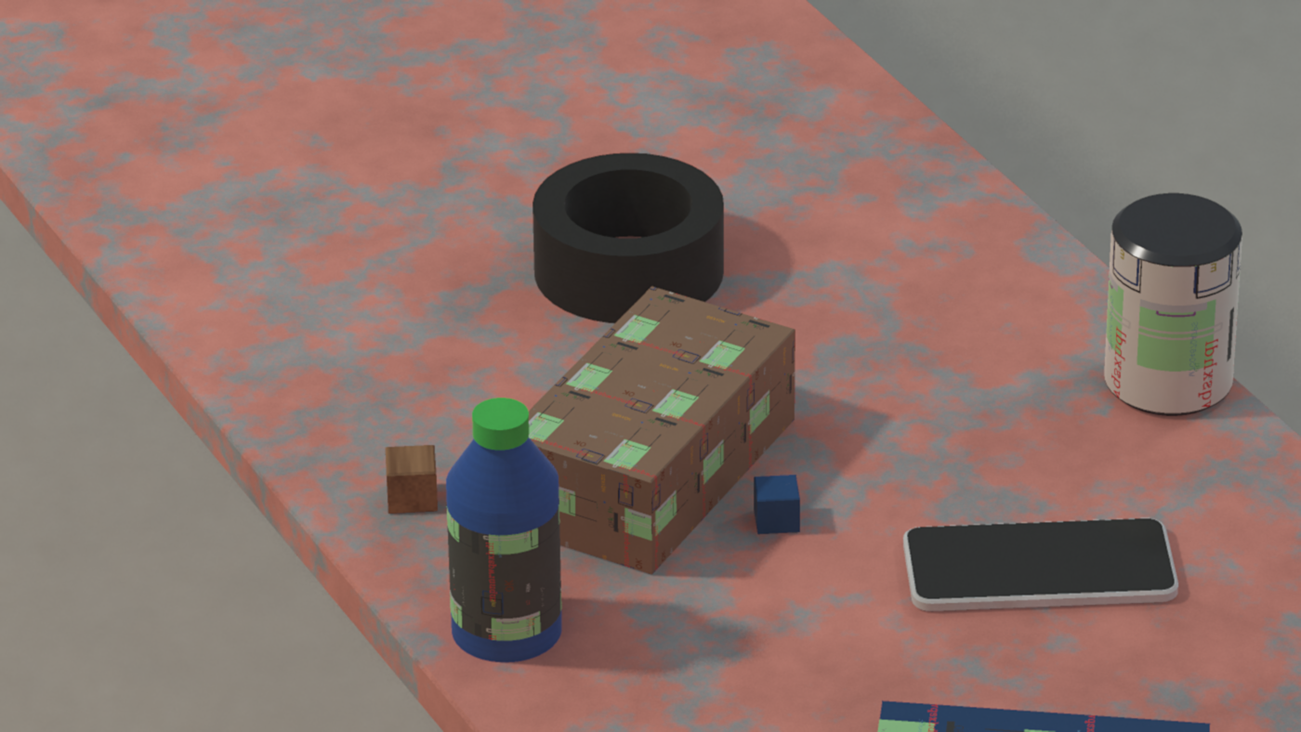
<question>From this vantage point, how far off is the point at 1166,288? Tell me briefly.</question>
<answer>298 cm from the camera.</answer>
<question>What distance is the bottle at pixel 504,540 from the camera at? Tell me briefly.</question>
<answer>It's about 280 cm away.</answer>
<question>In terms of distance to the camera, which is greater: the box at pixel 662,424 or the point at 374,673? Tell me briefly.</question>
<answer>I'd go with the point at 374,673.</answer>
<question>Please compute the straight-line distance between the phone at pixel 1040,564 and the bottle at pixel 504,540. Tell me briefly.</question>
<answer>I'd say 31 cm.</answer>
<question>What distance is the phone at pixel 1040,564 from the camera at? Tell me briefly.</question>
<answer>291 cm or so.</answer>
